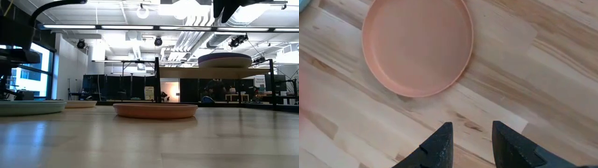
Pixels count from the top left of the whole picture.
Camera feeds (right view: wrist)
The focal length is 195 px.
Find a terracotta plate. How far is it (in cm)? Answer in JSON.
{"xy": [417, 41], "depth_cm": 32.6}
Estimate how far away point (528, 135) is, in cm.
30.9
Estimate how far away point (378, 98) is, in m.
0.349
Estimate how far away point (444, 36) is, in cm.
31.8
